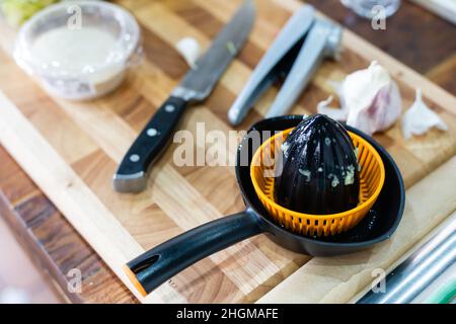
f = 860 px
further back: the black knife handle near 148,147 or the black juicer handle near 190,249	The black knife handle.
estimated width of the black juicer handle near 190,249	2 centimeters.
